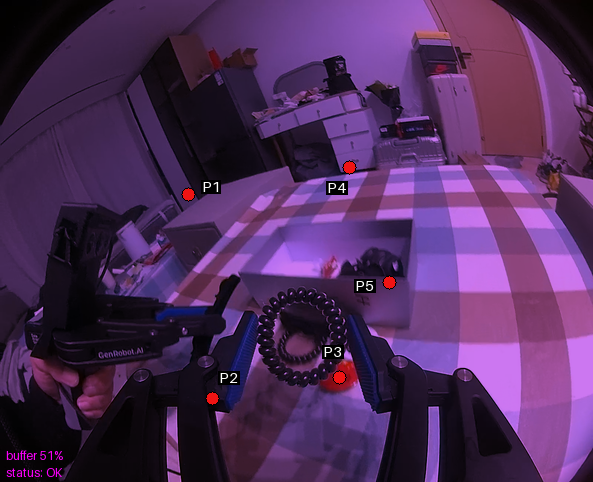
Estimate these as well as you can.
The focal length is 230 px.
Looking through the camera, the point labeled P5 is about 17 centimeters away.
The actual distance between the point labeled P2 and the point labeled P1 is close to 324 centimeters.
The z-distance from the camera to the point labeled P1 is 276 centimeters.
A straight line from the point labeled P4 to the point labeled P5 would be 175 centimeters long.
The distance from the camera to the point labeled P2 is 6 centimeters.
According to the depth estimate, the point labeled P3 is 17 centimeters from the camera.
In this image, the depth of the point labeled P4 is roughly 171 centimeters.
